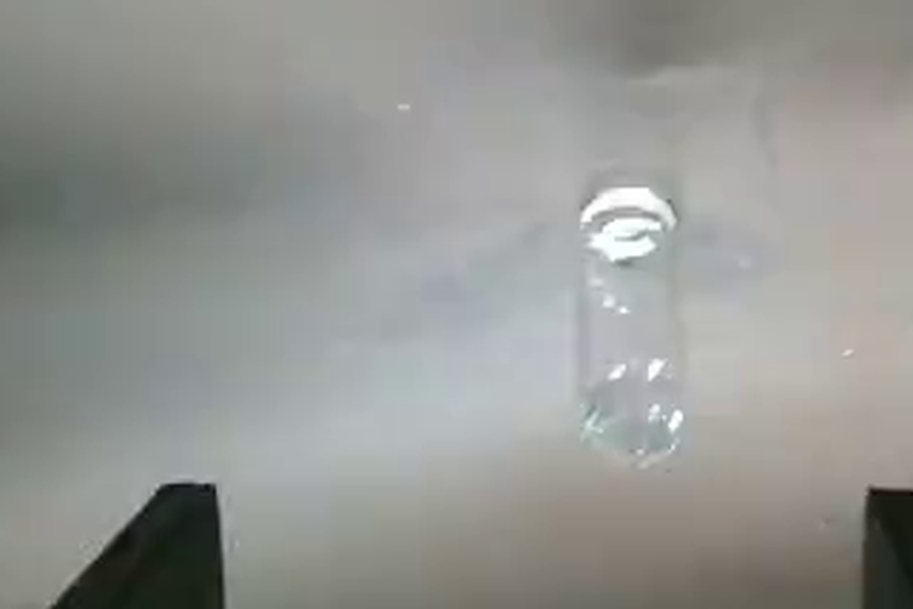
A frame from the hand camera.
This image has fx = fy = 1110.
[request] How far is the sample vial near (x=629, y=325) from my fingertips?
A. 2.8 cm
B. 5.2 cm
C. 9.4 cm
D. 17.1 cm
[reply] D
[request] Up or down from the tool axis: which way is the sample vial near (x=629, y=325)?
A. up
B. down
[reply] B
